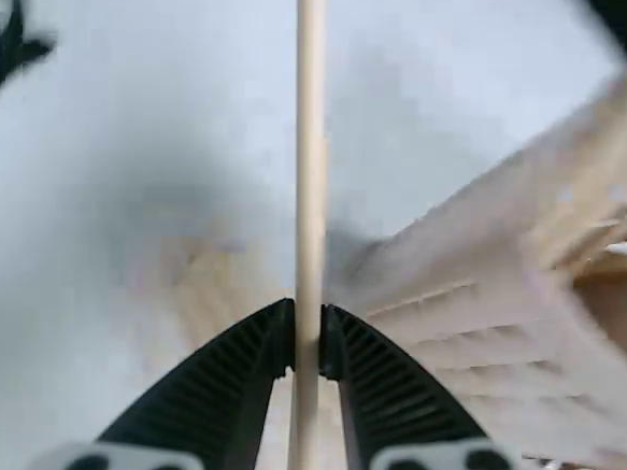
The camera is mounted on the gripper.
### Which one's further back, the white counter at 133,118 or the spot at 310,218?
The white counter at 133,118

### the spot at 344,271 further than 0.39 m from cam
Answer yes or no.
No

